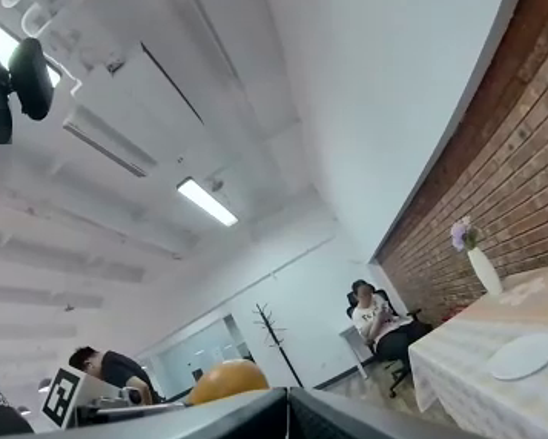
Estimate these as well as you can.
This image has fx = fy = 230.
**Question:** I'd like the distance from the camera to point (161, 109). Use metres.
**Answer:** 1.701m

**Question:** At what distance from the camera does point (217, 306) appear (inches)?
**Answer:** 159.1in

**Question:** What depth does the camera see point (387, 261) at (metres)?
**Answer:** 2.990m

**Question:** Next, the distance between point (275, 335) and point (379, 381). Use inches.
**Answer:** 72.3in

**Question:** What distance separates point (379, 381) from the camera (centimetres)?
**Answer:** 232.5cm

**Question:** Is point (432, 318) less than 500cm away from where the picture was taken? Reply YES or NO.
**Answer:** YES

